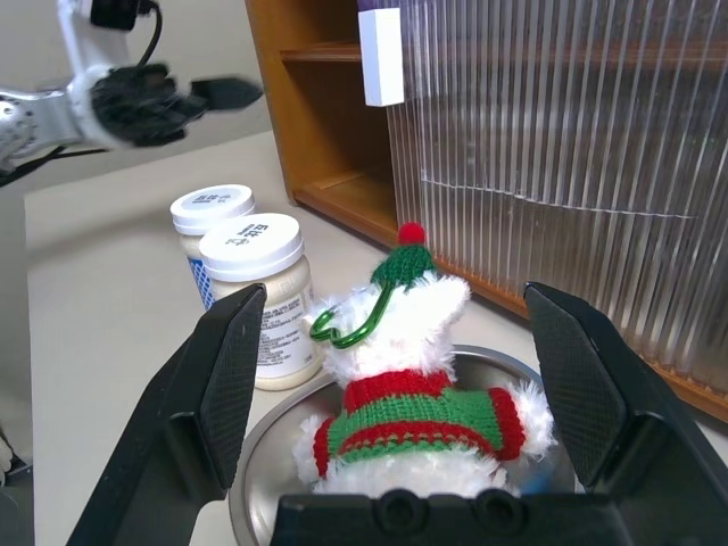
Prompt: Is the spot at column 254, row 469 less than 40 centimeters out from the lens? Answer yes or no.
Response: Yes

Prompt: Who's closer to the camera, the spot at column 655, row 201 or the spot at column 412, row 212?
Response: spot at column 655, row 201

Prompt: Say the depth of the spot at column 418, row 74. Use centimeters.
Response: 28.9

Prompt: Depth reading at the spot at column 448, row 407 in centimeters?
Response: 17.3

